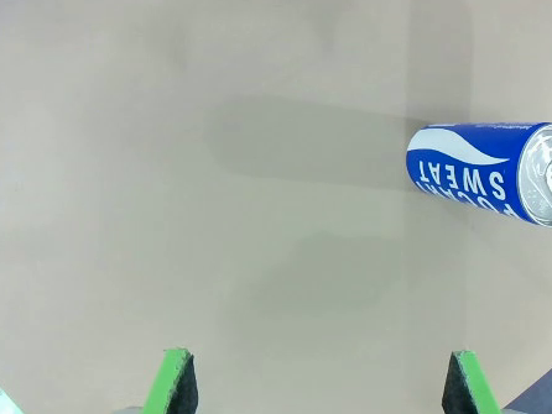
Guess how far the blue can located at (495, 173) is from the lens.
Approx. 20.1 cm
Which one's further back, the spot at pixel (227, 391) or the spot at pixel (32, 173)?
The spot at pixel (227, 391)
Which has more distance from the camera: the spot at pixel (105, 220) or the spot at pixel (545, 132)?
The spot at pixel (105, 220)
